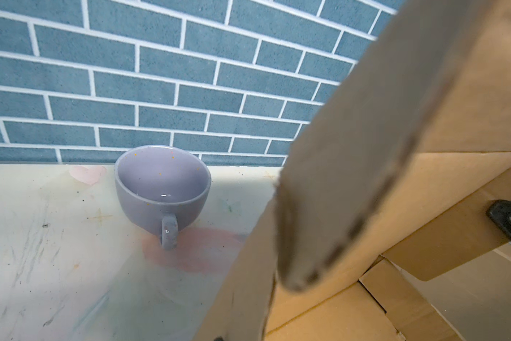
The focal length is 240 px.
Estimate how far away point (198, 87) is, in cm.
41.8
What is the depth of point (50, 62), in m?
0.332
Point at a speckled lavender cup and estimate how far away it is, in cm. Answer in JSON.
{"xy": [161, 175], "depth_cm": 36.5}
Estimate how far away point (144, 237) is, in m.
0.327
